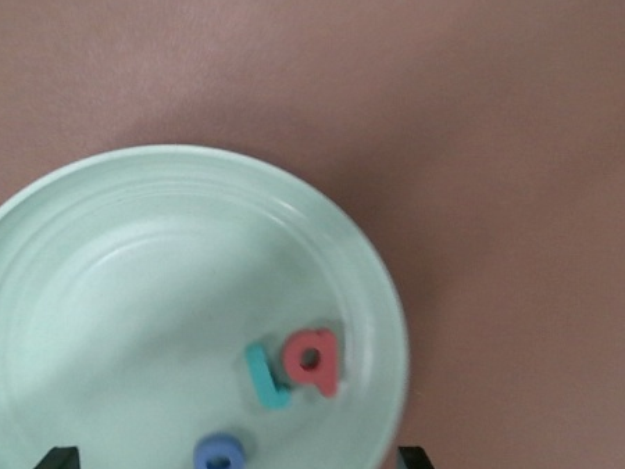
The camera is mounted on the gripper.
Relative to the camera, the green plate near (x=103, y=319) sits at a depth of nine inches.
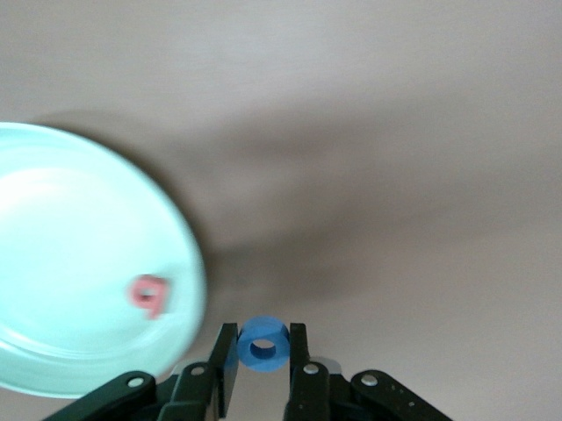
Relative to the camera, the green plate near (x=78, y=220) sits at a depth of nine inches.
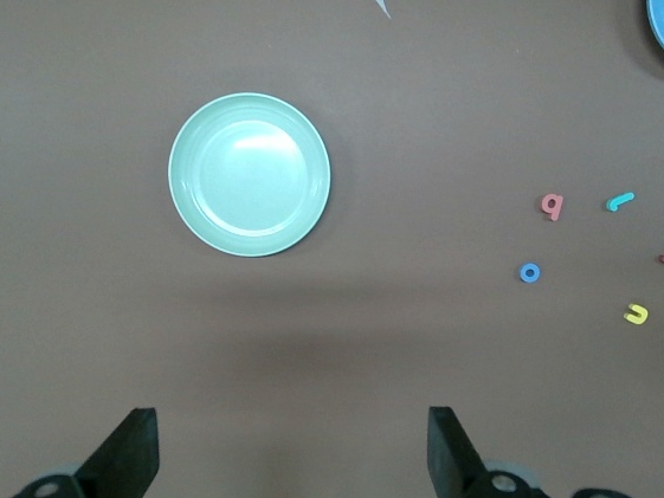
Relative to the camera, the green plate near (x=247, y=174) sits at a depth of twenty-three inches.
